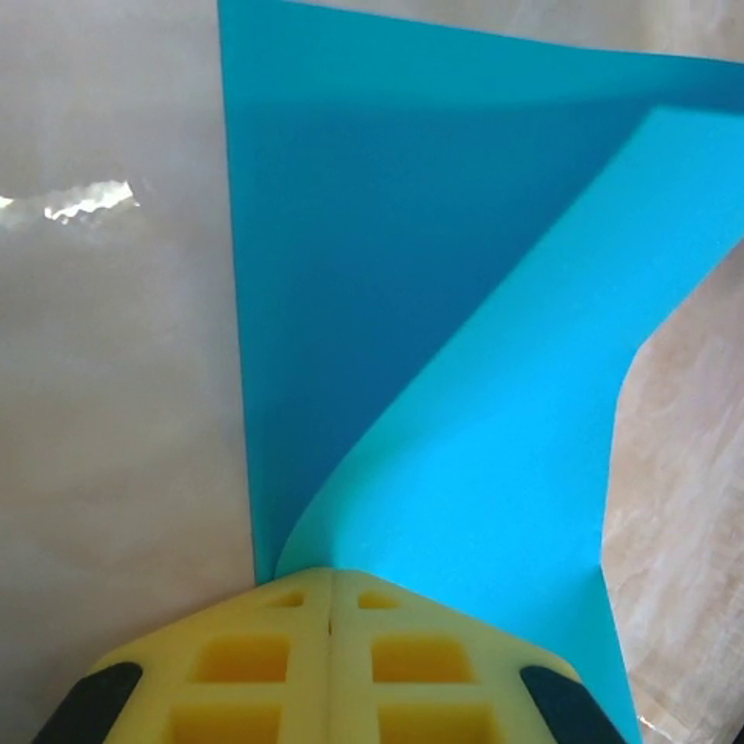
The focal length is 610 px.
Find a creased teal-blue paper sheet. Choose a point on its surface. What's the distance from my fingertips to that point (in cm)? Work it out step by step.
Where the fingertips would meet: at (330, 599), depth ~ 9.4 cm
Creased teal-blue paper sheet: at (475, 213), depth ~ 8.2 cm
Ahead = object depth - fingertip depth = 8.2 - 9.4 = -1.2 cm
Right of the fingertips ~ 1.9 cm
Down from the fingertips ~ -5.6 cm
Total distance = sqrt(ahead**2 + right**2 + down**2) = sqrt((-1.2)**2 + 1.9**2 + (-5.6)**2) = 6.0 cm
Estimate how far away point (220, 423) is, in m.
0.07
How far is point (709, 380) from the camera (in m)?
0.16
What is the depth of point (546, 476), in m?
0.12
